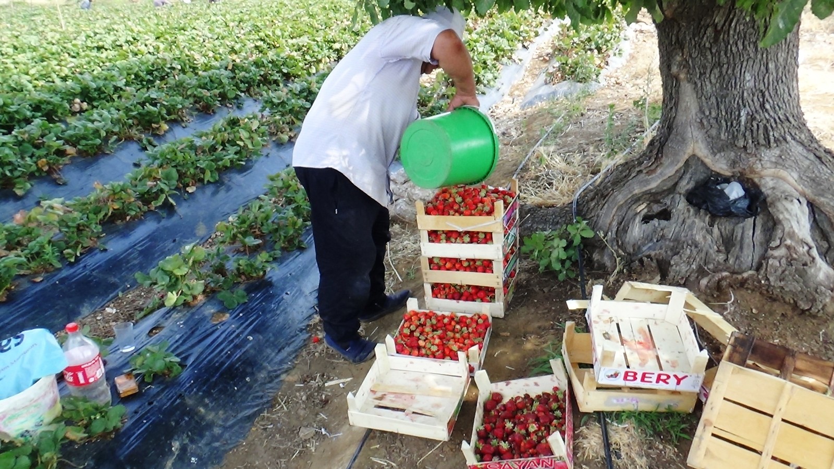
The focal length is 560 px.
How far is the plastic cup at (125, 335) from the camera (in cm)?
344.3
